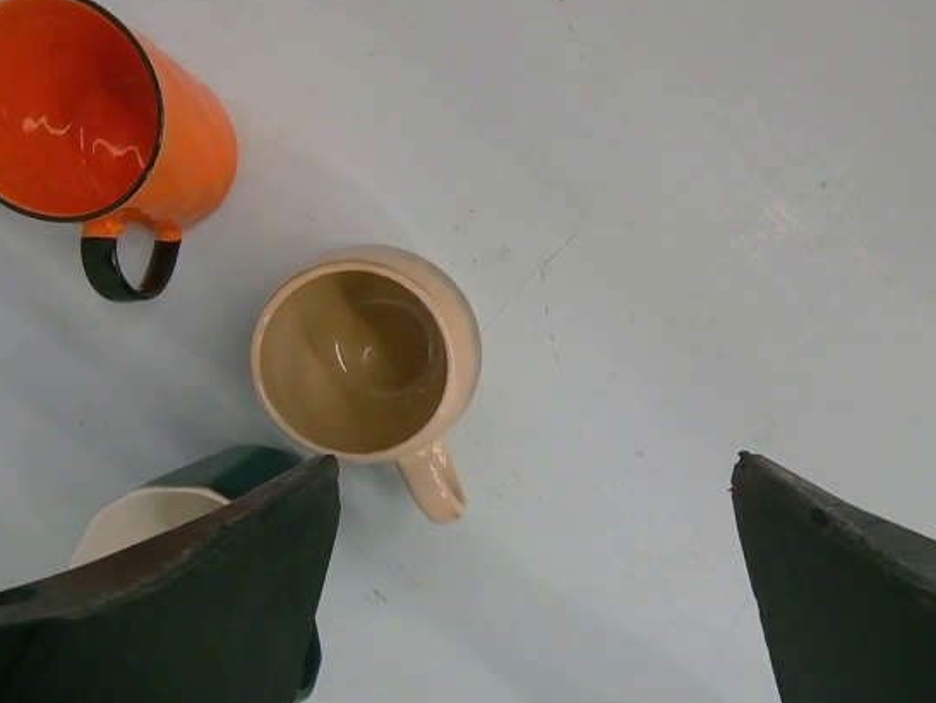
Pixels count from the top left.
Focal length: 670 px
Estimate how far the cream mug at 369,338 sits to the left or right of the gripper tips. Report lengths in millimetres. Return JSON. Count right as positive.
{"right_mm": -91}
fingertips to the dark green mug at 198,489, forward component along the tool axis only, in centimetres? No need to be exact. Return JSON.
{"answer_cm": 6}
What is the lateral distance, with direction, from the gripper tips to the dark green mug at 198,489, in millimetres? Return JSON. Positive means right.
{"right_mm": -133}
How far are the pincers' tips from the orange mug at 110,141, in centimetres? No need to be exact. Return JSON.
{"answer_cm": 32}
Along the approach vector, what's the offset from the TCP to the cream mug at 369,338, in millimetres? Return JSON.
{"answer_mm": 169}
